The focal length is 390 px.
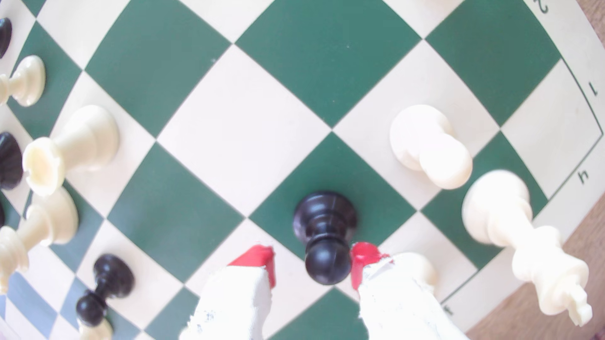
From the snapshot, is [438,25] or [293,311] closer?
[438,25]

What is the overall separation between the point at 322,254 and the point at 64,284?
0.120 m

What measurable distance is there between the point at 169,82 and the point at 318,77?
0.043 meters

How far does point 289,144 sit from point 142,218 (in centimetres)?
5.6

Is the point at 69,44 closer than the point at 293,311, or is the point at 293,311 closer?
the point at 69,44

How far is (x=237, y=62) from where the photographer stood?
10.1cm

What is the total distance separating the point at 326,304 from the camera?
128 mm

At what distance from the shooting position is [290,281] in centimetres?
12.5

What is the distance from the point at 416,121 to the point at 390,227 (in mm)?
36

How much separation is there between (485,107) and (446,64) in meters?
0.018

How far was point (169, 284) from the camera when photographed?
0.126m

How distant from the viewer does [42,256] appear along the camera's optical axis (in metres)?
0.123

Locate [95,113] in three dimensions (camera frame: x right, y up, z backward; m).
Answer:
(-0.069, 0.020, -0.100)

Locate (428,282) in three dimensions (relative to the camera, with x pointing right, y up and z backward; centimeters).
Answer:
(3.6, -3.4, -11.8)

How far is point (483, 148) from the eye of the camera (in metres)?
0.109

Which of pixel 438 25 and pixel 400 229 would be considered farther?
pixel 400 229

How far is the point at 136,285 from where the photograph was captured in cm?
12.6

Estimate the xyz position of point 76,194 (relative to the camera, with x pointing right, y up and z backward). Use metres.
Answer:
(-0.086, -0.006, -0.114)

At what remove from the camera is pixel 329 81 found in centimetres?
10.3

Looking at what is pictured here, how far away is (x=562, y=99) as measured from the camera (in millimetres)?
103

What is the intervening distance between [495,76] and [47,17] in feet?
0.501
